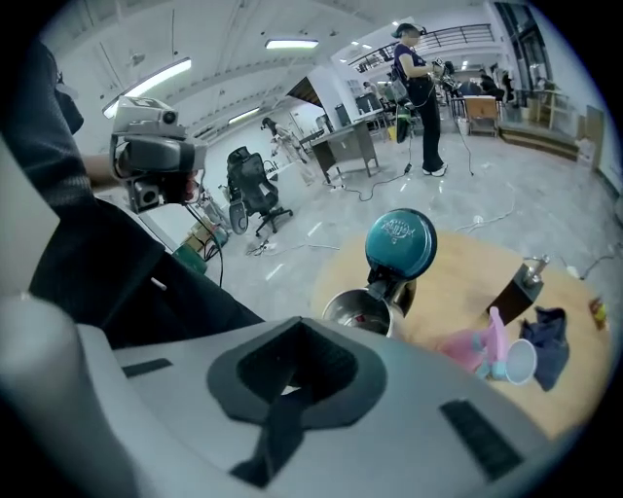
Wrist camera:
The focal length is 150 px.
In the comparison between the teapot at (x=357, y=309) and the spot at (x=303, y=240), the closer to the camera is the teapot at (x=357, y=309).
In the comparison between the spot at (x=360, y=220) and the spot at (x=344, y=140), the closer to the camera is the spot at (x=360, y=220).
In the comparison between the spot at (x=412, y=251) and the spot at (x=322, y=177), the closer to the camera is the spot at (x=412, y=251).
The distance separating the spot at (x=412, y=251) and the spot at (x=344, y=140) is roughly 8 feet.
